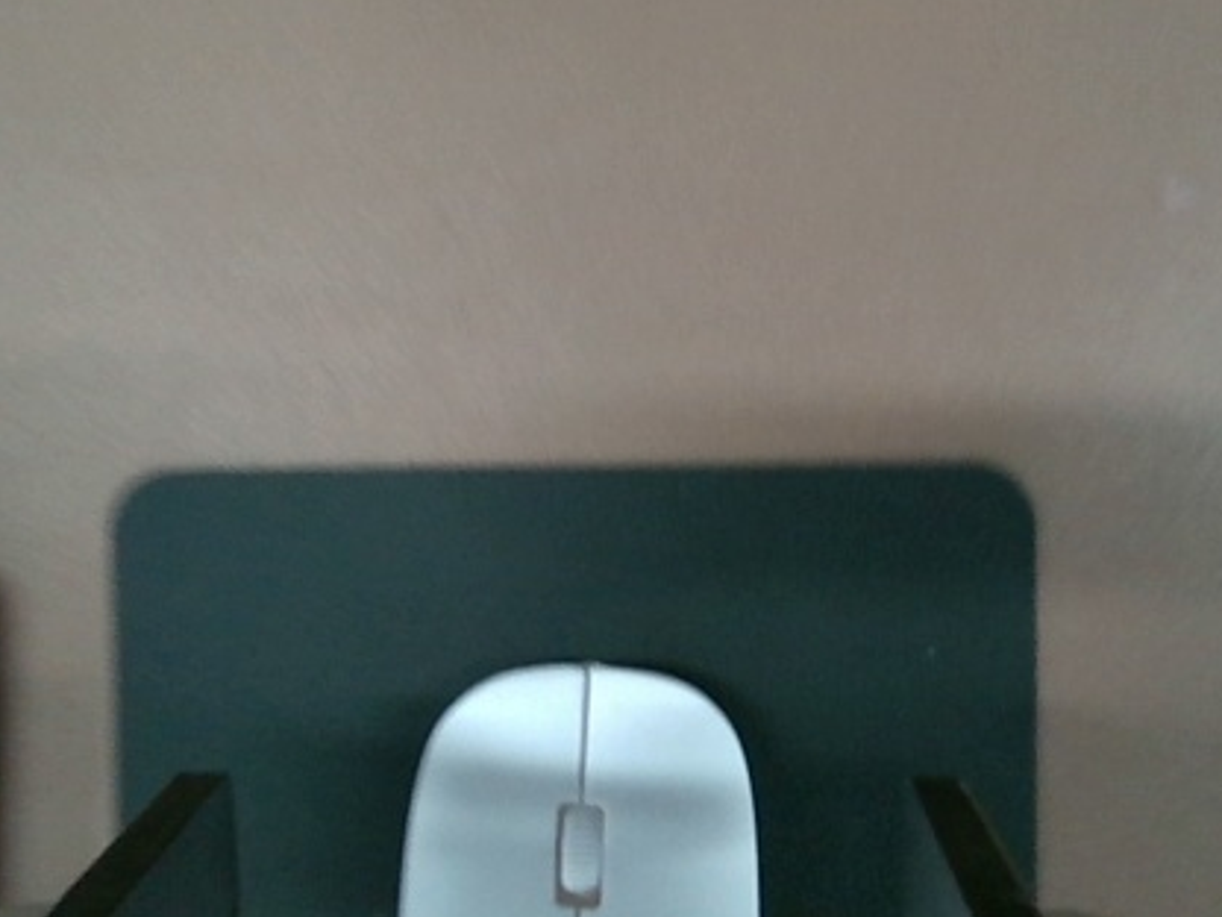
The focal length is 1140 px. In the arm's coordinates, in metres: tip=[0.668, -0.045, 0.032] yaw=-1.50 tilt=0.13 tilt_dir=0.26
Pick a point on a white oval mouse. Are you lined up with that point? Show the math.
White oval mouse: pixel (583, 900)
Spot straight below the gripper: (580, 801)
Error right in the image: about 0.000 m
Error up in the image: about -0.016 m
Image right, in the arm's axes = (cos(yaw), sin(yaw)) = (cos(-1.50), sin(-1.50)) = (0.071, -0.997)
Image up, in the arm's axes = (-sin(yaw), cos(yaw)) = (0.997, 0.071)
Move = error right * image right + error up * image up = 0.000 * (0.071, -0.997) + (-0.016) * (0.997, 0.071) = (-0.016, -0.001) m
Target = tip + move = (0.668, -0.045) + (-0.016, -0.001) = (0.652, -0.046) m
Length of the move = sqrt((-0.016)^2 + (-0.001)^2) = 0.016 m
Lined up (within 0.02 m)? 0.016 < 0.02, so yes
